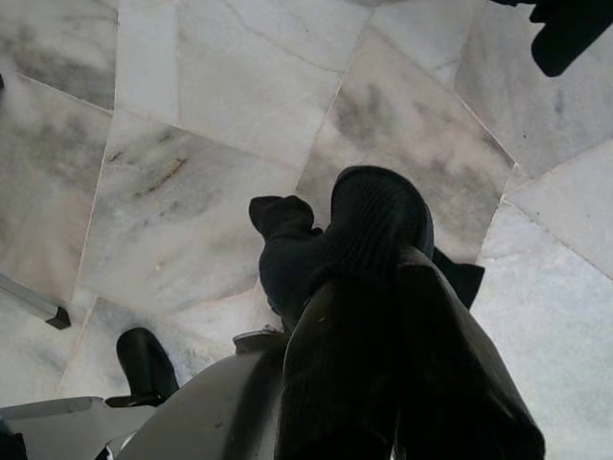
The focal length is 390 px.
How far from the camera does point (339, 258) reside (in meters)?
0.082

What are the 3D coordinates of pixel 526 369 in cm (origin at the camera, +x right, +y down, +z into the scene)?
(34.3, 22.5, 60.6)

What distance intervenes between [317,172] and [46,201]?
46.5 cm

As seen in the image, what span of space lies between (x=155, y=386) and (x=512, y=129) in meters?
0.692

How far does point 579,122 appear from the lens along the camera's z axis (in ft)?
2.071

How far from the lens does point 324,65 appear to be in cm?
65.5

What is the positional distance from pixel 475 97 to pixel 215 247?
493mm

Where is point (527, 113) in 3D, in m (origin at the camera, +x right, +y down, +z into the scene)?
(0.360, -0.183, 0.635)

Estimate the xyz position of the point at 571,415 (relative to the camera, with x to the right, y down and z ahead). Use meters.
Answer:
(0.407, 0.293, 0.598)

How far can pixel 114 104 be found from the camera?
66.9 cm

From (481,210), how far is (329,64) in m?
0.348

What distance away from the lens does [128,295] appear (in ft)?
2.083

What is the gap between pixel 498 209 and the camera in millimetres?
625

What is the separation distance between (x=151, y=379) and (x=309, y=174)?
0.399 metres

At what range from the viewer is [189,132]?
25.82 inches

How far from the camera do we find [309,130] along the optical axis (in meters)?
0.646

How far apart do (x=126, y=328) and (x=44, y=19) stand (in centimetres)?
56.9

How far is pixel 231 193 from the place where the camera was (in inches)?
25.28
